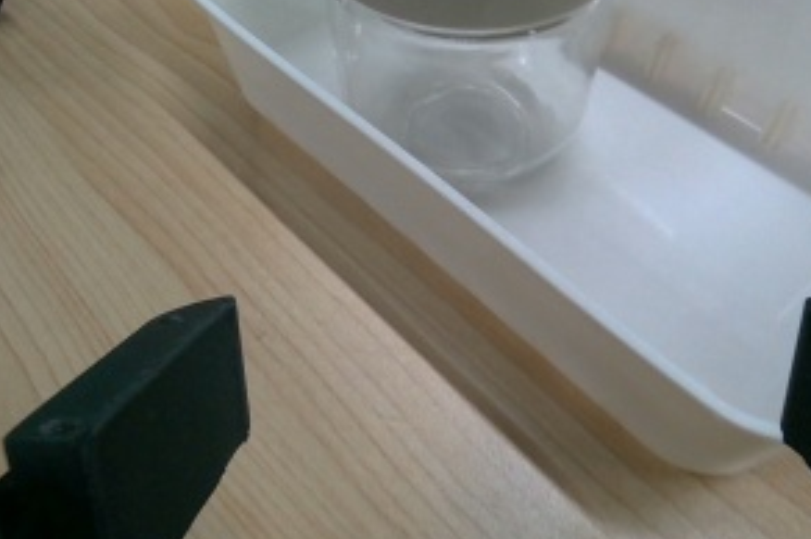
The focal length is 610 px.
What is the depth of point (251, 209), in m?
0.204
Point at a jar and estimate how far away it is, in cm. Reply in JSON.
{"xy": [470, 93], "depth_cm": 15.8}
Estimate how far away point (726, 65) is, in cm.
21.4
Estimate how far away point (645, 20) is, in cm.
22.7
